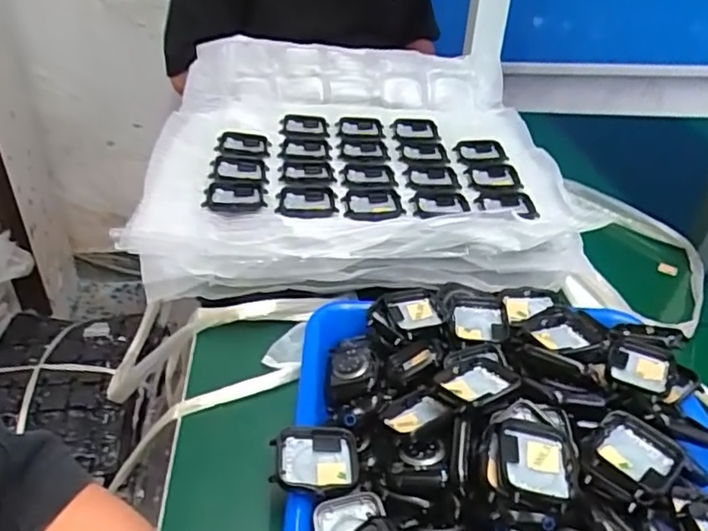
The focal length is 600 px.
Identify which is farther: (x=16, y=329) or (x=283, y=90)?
(x=16, y=329)

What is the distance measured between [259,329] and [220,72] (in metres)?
0.363

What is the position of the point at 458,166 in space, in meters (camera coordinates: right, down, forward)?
(0.097, -0.091, 0.557)

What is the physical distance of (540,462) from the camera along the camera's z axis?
0.304 metres

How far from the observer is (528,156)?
0.609 metres

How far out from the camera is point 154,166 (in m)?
0.515

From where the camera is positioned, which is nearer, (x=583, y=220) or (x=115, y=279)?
(x=583, y=220)

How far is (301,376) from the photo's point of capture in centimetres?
41.5

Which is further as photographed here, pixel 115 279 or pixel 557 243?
pixel 115 279

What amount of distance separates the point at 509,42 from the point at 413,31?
21.0 centimetres

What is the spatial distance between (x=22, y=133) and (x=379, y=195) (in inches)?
49.82

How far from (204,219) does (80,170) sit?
1.253 m

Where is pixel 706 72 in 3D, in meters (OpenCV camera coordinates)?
(0.829, -0.453, 1.403)

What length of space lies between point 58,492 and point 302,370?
0.568 ft

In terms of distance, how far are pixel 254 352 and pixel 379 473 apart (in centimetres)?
17.2

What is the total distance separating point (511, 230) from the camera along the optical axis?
438 mm

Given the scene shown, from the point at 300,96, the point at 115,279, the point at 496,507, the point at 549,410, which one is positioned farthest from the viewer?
the point at 115,279

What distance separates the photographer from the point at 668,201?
0.961m

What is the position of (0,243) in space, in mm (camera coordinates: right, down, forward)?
(-711, -45, 1219)

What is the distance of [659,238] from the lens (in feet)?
1.867

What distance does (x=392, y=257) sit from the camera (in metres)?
0.455

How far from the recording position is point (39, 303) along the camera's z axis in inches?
56.34

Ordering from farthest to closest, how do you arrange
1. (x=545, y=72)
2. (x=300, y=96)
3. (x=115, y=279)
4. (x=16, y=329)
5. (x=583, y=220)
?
(x=115, y=279) → (x=545, y=72) → (x=16, y=329) → (x=300, y=96) → (x=583, y=220)
